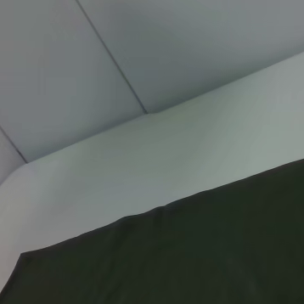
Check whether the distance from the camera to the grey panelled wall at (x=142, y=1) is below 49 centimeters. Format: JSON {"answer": false}
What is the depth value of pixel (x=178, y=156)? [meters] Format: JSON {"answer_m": 0.785}
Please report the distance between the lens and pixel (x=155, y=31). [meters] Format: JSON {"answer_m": 0.930}
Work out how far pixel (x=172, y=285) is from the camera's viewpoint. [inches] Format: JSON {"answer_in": 20.5}
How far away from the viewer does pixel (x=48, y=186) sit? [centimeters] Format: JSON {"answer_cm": 101.6}
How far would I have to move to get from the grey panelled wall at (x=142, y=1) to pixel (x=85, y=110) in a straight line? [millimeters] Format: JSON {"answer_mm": 299}
